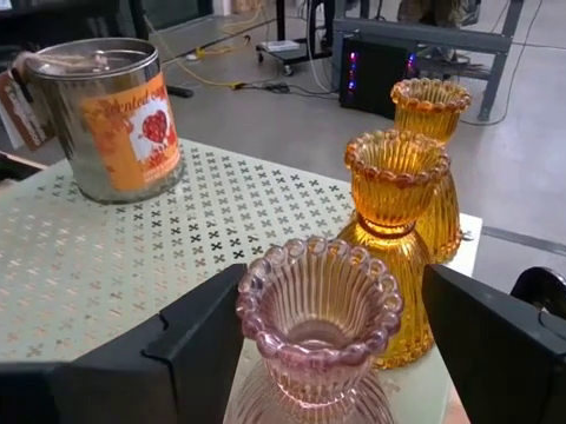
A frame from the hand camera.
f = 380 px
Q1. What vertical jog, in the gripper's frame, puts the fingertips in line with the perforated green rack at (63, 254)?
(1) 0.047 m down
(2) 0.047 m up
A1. 1

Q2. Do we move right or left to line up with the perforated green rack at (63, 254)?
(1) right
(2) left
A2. 2

